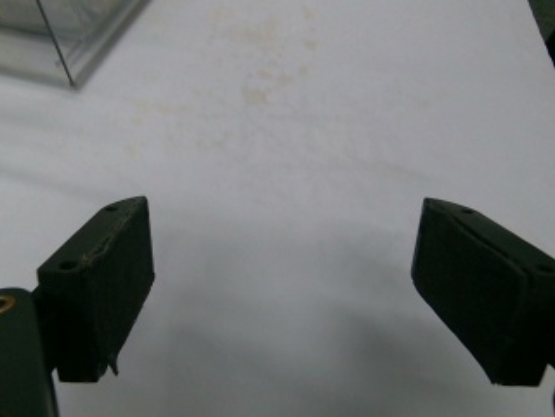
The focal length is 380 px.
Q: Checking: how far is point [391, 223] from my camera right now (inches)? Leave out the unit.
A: 5.5
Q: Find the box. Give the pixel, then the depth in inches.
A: [70, 44], 5.8 in
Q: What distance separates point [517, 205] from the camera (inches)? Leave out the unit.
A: 5.9
